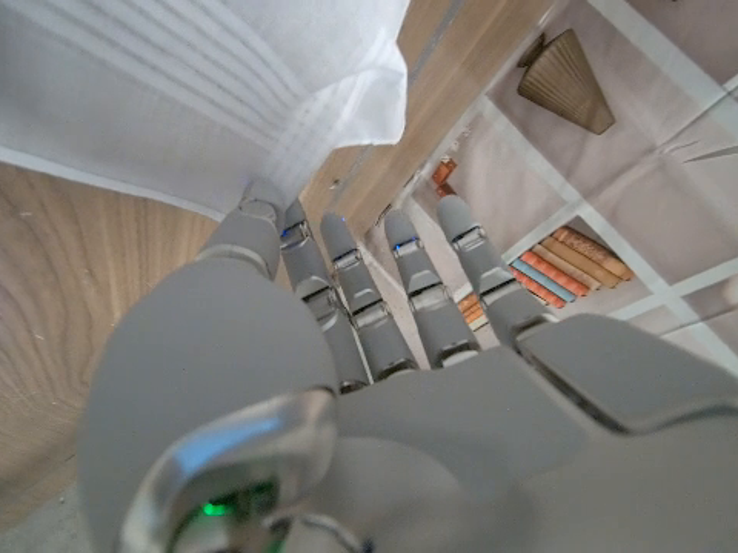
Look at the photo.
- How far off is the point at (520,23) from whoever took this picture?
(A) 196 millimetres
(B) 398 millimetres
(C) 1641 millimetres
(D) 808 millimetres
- (B)
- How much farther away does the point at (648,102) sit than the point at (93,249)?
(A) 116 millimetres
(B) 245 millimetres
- (B)
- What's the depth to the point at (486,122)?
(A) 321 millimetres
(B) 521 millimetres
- (B)
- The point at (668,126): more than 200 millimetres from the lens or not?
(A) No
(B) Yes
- (B)
